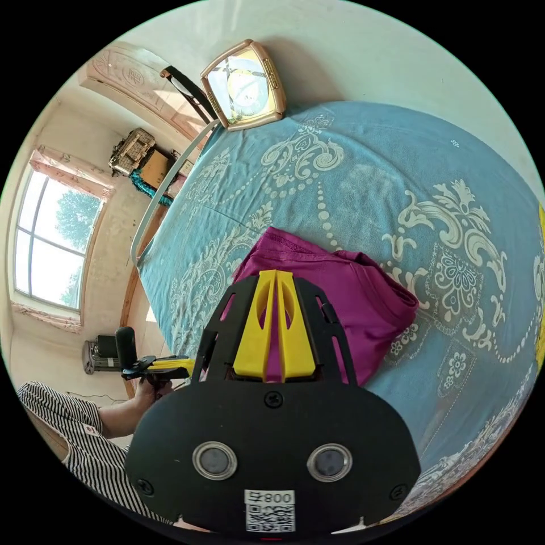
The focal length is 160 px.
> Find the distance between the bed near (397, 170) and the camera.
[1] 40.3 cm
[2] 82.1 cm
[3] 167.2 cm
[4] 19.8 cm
[4] 19.8 cm
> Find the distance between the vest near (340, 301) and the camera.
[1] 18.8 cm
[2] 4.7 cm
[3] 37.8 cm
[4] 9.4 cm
[1] 18.8 cm
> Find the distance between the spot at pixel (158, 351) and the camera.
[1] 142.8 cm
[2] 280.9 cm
[1] 142.8 cm
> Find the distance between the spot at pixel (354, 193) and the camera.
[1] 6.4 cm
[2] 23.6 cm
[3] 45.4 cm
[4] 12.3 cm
[2] 23.6 cm
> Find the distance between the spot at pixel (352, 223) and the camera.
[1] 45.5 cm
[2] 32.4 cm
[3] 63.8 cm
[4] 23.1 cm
[4] 23.1 cm
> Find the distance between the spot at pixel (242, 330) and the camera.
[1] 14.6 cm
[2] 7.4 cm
[2] 7.4 cm
